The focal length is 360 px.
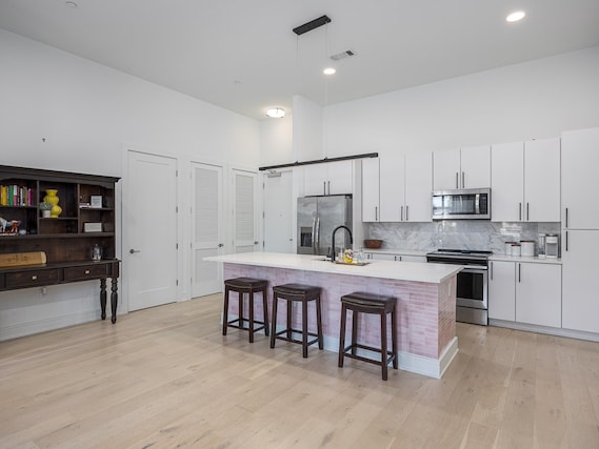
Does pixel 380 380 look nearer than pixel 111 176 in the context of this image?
Yes

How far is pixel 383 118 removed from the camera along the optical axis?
606cm

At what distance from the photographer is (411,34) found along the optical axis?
4.12 metres

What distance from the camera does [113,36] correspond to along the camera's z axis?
4.11 metres

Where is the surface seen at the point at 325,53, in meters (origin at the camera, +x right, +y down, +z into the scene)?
(0.33, -2.15, 4.57)

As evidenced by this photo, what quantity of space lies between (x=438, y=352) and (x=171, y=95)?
523 cm

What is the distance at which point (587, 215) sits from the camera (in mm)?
3983

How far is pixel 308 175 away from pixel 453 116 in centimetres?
236

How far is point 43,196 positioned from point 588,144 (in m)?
6.19

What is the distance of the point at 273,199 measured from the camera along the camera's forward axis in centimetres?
725

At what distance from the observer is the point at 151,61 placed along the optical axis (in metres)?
4.76

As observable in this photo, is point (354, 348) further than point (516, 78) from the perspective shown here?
No

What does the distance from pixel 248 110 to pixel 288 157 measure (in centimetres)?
114

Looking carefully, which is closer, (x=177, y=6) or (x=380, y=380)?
(x=380, y=380)

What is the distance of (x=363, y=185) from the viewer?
5.79m

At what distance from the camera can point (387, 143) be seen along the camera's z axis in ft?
19.8

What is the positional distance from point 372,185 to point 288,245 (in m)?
2.09

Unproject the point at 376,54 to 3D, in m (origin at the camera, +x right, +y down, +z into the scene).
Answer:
(0.97, -2.15, 4.61)

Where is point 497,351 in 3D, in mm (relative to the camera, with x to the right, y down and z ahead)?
(1976, 1274, 3667)

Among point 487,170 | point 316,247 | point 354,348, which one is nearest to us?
point 354,348

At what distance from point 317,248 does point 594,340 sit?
3.50 metres

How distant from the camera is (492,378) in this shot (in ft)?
10.0

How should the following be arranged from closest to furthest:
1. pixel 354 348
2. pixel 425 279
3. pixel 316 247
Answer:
1. pixel 425 279
2. pixel 354 348
3. pixel 316 247
